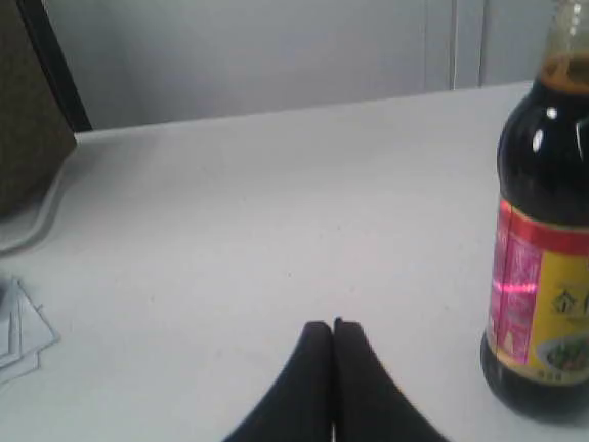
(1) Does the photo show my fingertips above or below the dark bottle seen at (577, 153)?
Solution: below
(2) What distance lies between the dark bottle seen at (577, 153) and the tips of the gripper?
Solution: 5.5 inches
